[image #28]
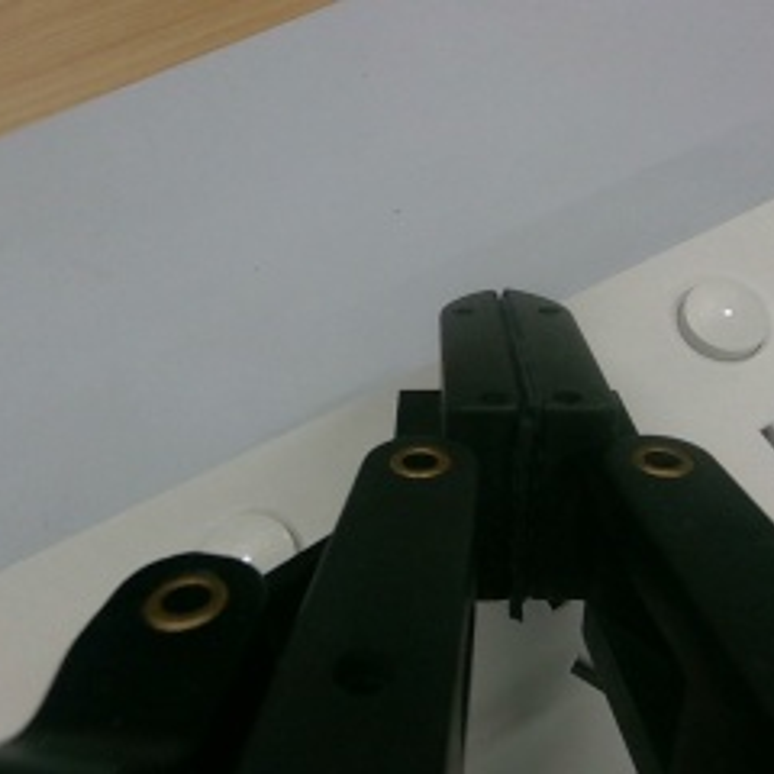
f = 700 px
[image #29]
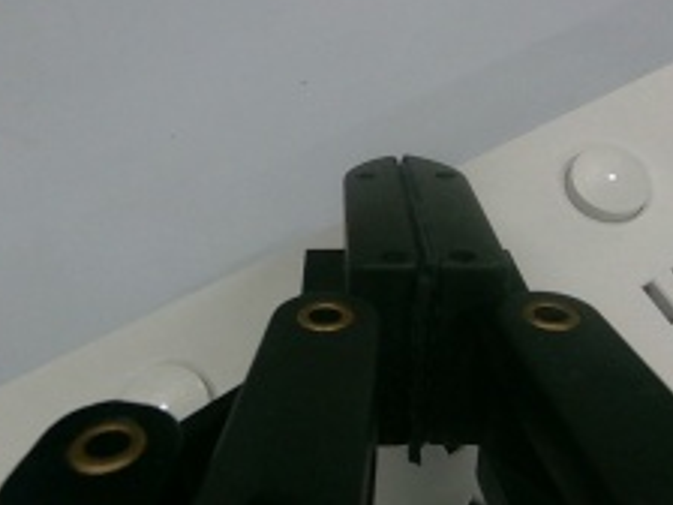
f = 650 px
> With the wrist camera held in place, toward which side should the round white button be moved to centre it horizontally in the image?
Left
